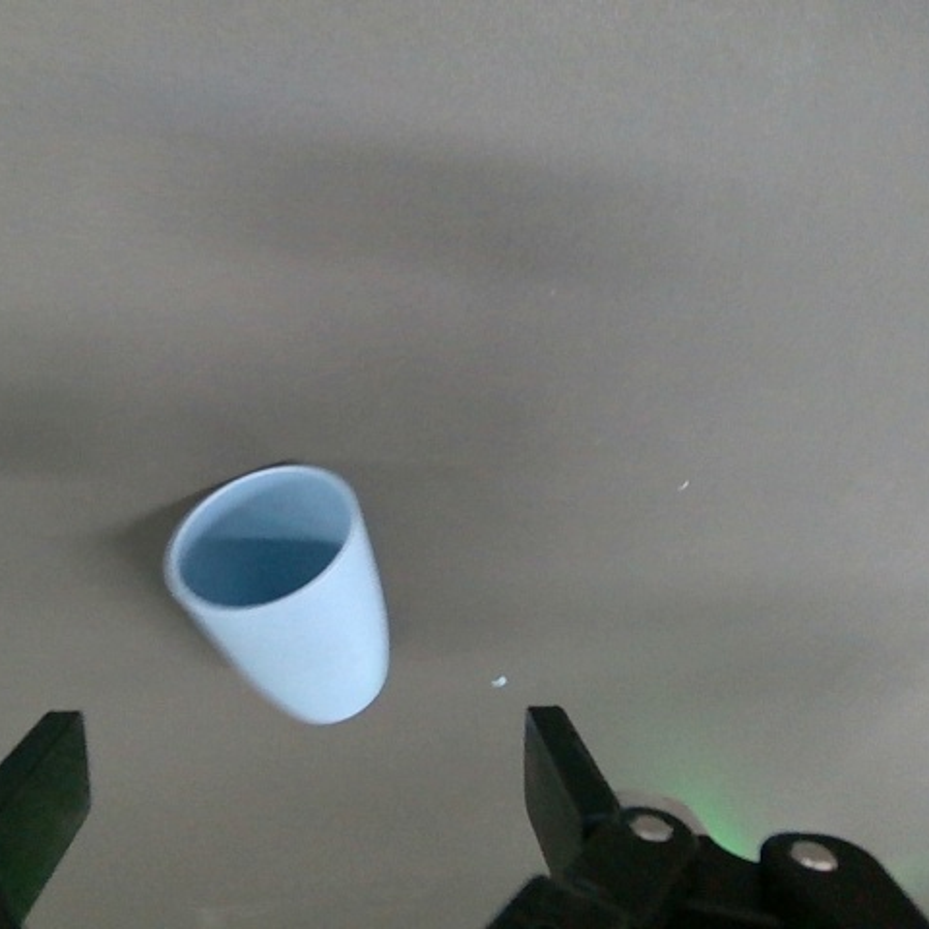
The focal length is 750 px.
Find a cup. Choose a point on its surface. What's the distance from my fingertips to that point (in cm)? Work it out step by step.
Where the fingertips would meet: pixel (309, 756), depth ≈ 16.4 cm
Cup: pixel (269, 566), depth ≈ 35.5 cm
Forward = object depth − fingertip depth = 35.5 − 16.4 = 19.1 cm
Right of the fingertips ≈ -3.1 cm
Down from the fingertips ≈ -1.8 cm
Straight-line distance = √(forward² + right² + down²) = √(19.1² + (-3.1)² + (-1.8)²) = 19.4 cm
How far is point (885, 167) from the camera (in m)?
0.31
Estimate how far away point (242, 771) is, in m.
0.44
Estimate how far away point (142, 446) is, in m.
0.31
